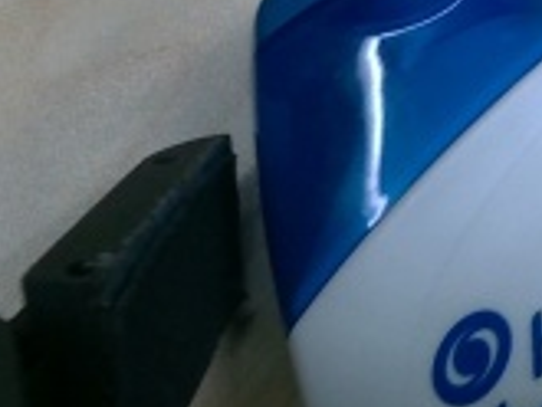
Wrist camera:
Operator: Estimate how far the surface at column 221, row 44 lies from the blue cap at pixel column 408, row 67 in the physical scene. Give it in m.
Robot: Around 0.045 m, point to point.
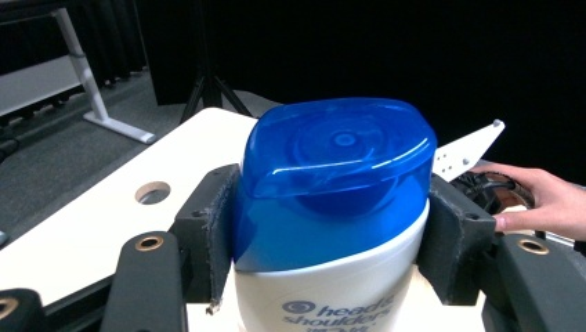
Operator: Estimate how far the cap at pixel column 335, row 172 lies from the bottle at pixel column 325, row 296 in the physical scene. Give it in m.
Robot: Around 0.034 m, point to point.
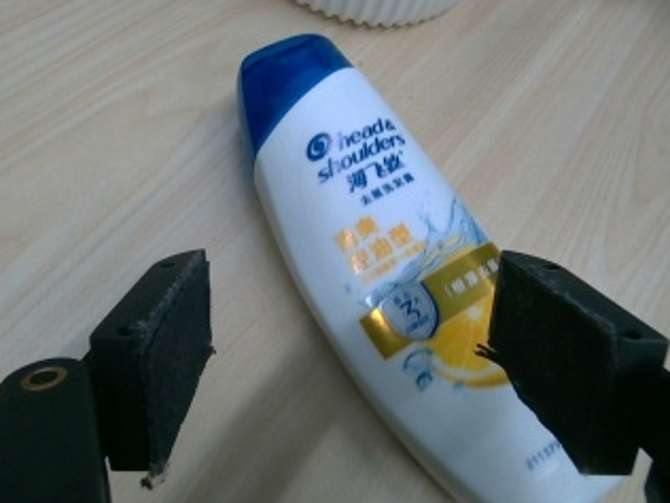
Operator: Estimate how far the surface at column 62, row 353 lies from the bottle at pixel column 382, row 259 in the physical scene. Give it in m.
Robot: Around 0.100 m, point to point.
